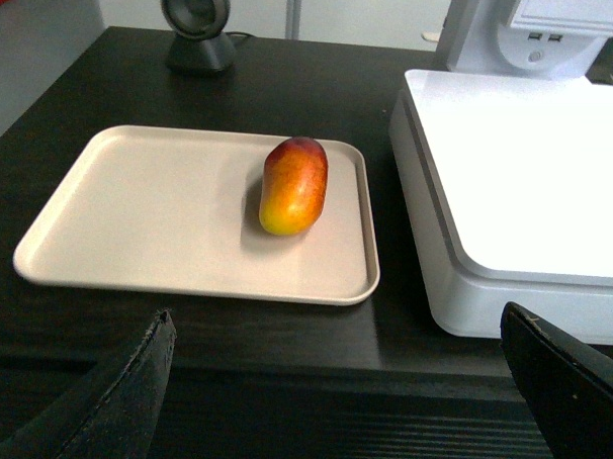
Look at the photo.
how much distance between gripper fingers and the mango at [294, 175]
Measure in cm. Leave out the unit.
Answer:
26.5
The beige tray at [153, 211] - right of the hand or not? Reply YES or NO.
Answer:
NO
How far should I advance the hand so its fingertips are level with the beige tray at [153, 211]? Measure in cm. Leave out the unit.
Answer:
26.6
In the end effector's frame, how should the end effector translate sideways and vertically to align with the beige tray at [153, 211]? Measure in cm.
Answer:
left: 14.7, then down: 11.6
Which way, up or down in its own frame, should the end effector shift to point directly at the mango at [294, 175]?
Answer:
down
